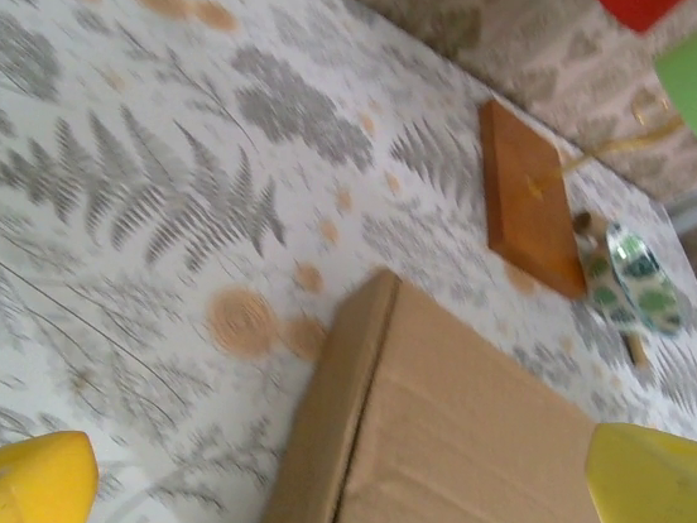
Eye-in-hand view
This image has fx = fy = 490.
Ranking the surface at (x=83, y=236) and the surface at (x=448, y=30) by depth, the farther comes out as the surface at (x=448, y=30).
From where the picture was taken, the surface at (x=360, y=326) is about 257 mm away.
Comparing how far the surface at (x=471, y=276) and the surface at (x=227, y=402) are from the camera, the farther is the surface at (x=471, y=276).
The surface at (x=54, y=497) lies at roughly 80 mm from the camera.
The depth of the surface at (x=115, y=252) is 236 mm.
